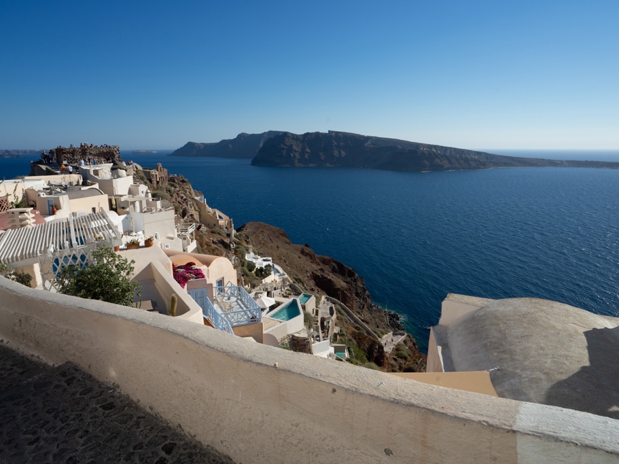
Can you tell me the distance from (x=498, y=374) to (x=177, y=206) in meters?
31.5

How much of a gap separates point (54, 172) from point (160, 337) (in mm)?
36765

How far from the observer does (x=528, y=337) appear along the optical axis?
5.82 metres

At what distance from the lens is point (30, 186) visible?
1613 centimetres

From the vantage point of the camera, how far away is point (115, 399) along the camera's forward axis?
340 cm

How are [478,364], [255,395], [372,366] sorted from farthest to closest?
[372,366]
[478,364]
[255,395]

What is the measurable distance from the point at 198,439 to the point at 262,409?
806 mm

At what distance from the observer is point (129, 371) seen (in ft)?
11.0

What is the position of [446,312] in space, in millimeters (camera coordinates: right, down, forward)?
(2812, 1672, 8055)

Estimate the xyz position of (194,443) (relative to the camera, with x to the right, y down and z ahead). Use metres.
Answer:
(-0.88, 1.62, 2.92)

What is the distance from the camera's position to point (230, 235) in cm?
3934

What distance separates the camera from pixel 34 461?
8.94 feet

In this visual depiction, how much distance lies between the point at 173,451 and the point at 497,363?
4557 millimetres

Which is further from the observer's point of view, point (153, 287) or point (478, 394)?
point (153, 287)

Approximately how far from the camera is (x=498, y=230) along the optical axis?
204 ft

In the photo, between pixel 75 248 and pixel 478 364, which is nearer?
pixel 478 364

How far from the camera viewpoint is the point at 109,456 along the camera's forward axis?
9.17 feet

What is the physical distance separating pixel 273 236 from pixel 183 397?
4990 cm

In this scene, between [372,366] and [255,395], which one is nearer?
[255,395]

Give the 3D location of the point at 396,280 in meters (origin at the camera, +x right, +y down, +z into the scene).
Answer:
(9.66, 5.47, 43.31)

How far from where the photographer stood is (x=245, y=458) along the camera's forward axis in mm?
2652

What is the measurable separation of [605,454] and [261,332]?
11430 millimetres

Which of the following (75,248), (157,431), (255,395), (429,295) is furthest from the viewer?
(429,295)
